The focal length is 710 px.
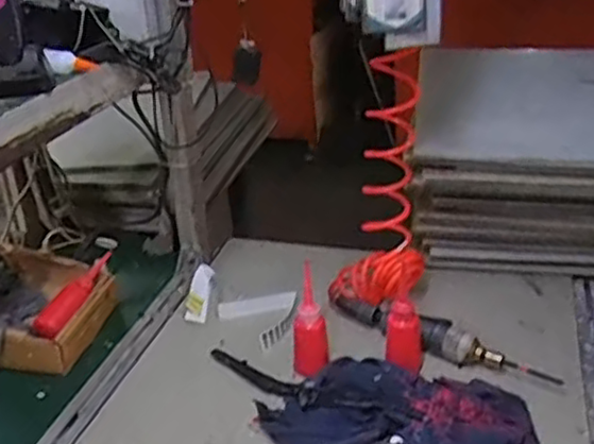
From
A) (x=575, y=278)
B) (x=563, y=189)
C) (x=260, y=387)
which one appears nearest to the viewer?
(x=260, y=387)

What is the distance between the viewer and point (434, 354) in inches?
39.59

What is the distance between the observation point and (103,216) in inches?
54.32

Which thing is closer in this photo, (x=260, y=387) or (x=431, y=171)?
(x=260, y=387)

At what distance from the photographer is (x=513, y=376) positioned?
0.950m

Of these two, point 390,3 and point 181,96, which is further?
point 181,96

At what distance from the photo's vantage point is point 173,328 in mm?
1075

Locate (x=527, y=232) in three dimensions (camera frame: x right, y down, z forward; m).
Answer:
(0.373, 0.016, 1.142)

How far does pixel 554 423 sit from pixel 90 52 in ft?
2.513

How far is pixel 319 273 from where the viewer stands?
1185 mm

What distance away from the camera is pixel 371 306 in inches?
41.18

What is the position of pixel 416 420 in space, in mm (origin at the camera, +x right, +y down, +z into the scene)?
(141, 233, 848)

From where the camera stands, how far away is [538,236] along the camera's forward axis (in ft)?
3.765

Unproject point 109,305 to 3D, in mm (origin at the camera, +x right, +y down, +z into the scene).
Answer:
(-279, 124, 1072)

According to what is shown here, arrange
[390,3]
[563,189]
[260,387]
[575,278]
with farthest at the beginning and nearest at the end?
[575,278] → [563,189] → [260,387] → [390,3]

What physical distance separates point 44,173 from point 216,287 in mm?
386

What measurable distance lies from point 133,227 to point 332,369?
60.0cm

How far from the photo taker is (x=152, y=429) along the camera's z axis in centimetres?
89.9

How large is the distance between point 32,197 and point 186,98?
1.272ft

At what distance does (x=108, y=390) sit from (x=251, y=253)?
1.221 ft

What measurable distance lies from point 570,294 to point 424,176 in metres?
0.353

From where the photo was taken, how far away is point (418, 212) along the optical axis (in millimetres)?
1154

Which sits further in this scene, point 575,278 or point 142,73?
point 575,278
